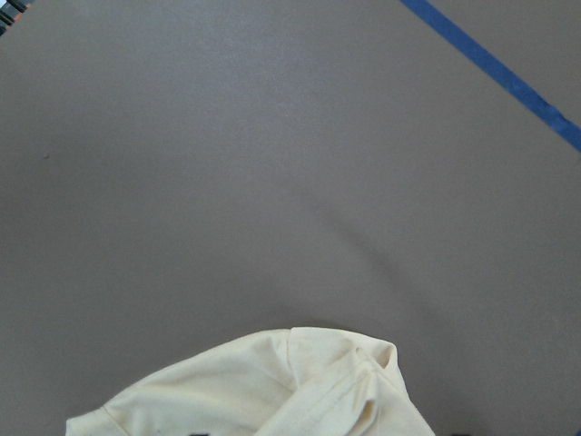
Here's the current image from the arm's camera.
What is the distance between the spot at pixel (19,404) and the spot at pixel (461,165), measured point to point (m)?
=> ~0.288 meters.
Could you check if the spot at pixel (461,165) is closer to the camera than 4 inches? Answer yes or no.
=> No.
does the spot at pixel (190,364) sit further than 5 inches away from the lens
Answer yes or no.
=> Yes.
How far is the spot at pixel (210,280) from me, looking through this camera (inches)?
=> ~9.4 inches.
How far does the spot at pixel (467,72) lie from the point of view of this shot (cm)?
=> ~23.6 centimeters.
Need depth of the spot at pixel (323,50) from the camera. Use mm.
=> ~246 millimeters.
